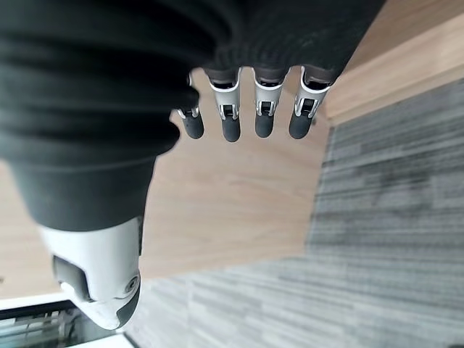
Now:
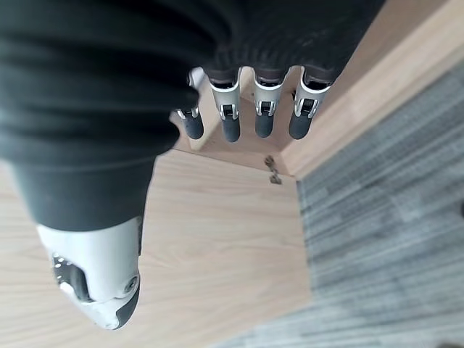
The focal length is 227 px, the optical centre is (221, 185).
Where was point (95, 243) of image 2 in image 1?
on the gripper
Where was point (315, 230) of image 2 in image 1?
[328, 189]
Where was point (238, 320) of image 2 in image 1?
[228, 256]
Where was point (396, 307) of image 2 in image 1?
[384, 282]
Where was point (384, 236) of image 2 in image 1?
[404, 215]
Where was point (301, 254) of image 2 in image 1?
[307, 207]
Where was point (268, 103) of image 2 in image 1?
on the gripper
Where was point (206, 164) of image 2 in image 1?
hidden
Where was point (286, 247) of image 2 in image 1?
[293, 199]
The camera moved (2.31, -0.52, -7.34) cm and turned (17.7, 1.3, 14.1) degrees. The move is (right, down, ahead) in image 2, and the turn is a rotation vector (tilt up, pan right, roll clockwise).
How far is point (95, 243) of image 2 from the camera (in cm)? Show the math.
Match in image 1: it moves with the camera, so can't triangulate
Depth ≈ 6.5 cm
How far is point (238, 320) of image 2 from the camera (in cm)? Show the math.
Match in image 1: (228, 256)
Lens distortion: small
Without the rotation = (228, 256) rotated by (-17.7, -1.3, -14.1) degrees = (253, 339)
Shift in y = 339 - 320 = 19 px
Pixels from centre = 339 - 185 = 154 px
Depth = (focal length · move down - pixels from centre · move ahead) / shift = (227 · (-0.52) - 154 · (-7.34)) / 19 = (-118.04 - (-1130.36)) / 19 = 1012.32 / 19 = 53.3 cm
